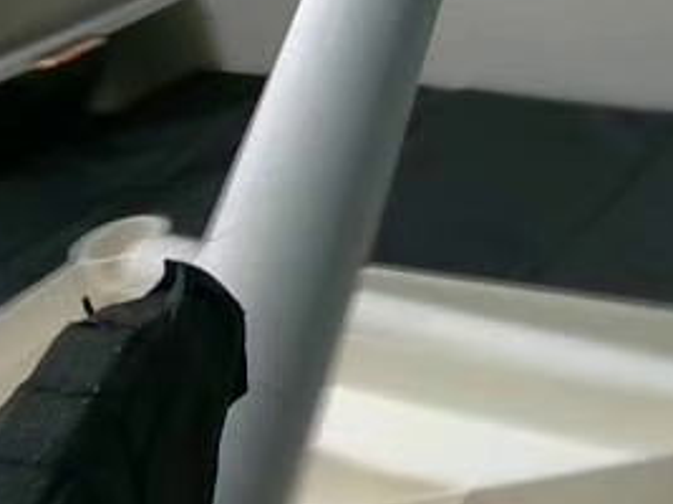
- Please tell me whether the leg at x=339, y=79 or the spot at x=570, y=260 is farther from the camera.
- The spot at x=570, y=260 is the more distant one.
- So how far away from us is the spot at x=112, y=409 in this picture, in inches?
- About 3.1 in.
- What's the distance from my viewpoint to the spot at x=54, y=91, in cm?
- 92.4 cm.
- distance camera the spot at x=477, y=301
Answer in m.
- Maybe 0.510 m.
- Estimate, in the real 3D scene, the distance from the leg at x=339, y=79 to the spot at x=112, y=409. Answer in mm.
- Close to 151 mm.
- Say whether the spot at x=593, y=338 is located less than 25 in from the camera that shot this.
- Yes.
